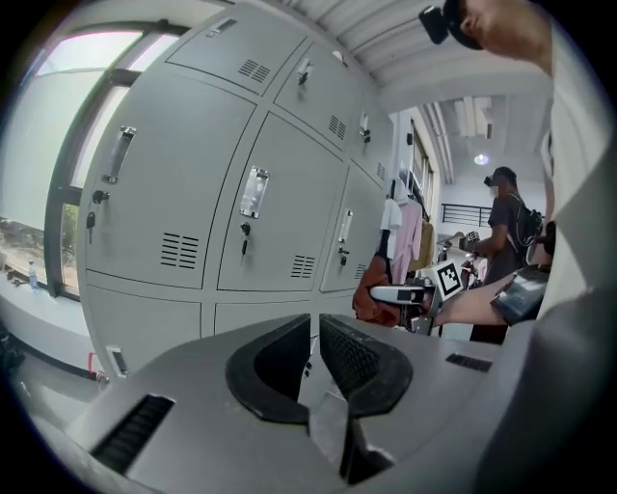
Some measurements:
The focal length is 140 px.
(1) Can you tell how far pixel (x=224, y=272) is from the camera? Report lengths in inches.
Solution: Roughly 10.8 inches.
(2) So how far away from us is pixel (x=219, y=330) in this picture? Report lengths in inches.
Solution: 10.9 inches from the camera.
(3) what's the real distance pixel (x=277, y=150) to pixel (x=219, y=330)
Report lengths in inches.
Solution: approx 17.1 inches
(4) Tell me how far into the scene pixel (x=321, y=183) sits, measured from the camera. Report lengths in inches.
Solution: Pixel (x=321, y=183) sits about 15.2 inches away.
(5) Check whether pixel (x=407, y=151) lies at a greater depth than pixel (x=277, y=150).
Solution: yes
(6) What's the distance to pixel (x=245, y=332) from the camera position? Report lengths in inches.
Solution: About 3.0 inches from the camera.
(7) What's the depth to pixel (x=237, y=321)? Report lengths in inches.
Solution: Depth: 11.9 inches.
